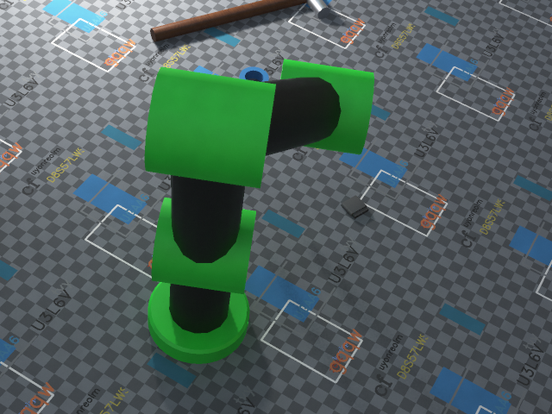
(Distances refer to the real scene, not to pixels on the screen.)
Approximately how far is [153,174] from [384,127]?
1.329ft

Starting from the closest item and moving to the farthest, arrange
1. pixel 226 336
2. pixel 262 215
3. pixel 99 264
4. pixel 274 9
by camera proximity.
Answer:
pixel 226 336
pixel 99 264
pixel 262 215
pixel 274 9

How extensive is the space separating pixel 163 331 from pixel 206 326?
60 millimetres

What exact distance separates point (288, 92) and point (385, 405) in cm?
47.9

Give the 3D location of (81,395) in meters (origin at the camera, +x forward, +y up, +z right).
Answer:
(1.250, -0.248, -0.256)

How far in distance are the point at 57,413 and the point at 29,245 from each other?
27.4 cm

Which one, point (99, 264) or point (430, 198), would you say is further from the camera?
point (430, 198)

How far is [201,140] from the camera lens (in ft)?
2.983

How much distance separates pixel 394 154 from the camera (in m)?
1.579

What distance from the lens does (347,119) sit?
46.27 inches

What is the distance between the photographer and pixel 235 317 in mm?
1309

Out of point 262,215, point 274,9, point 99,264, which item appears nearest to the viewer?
point 99,264

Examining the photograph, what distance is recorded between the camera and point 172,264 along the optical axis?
1151 mm

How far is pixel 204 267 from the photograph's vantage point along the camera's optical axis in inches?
45.29

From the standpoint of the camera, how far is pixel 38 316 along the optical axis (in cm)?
131.5

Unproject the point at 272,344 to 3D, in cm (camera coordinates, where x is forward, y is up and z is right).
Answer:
(132.9, -19.2, -0.5)

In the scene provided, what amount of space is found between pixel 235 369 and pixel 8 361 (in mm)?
304

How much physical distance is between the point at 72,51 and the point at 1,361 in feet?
1.998

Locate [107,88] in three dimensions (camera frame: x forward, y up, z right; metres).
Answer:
(1.601, 0.200, -0.284)

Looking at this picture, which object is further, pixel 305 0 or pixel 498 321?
pixel 305 0

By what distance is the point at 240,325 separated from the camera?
4.271ft

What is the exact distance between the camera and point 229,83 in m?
0.931

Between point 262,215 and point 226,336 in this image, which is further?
point 262,215
